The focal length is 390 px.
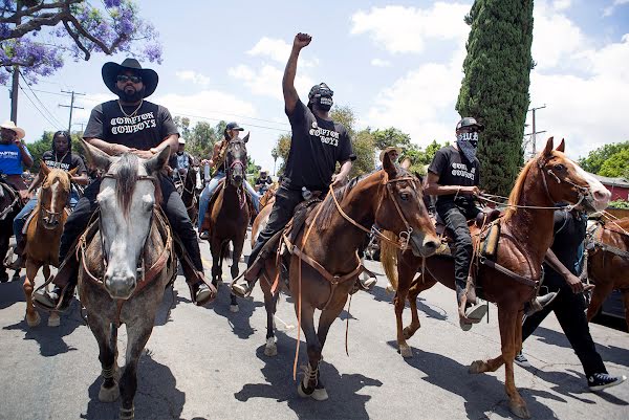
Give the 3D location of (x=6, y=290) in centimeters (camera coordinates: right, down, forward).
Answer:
(-546, 143, 698)

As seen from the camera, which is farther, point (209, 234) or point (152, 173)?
point (209, 234)

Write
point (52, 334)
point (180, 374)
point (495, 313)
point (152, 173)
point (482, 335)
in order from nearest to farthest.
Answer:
point (152, 173)
point (180, 374)
point (52, 334)
point (482, 335)
point (495, 313)

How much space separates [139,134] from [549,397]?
5492 millimetres

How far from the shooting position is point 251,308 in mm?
6793

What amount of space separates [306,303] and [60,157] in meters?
5.35

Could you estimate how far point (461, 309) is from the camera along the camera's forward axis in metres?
4.36

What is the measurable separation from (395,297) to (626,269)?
370 cm

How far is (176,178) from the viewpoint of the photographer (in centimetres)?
1027

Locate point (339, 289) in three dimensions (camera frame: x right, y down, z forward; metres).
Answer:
(0.25, 0.80, 3.95)

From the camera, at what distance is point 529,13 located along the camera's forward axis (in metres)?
17.3

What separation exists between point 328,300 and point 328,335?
2.12 metres

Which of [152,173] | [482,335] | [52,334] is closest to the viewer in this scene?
[152,173]

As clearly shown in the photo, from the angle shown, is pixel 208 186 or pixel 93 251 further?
pixel 208 186

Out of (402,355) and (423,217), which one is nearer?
(423,217)

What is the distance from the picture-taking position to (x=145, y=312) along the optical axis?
3.31 metres

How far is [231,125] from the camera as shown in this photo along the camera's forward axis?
7.89 meters

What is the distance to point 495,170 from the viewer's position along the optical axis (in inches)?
673

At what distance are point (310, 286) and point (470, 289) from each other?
186cm

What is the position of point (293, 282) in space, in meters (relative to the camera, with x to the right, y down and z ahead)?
(-0.22, 0.75, 4.05)

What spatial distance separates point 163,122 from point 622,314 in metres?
8.58

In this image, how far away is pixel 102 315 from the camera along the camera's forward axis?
3324 mm

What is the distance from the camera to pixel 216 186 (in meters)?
7.82
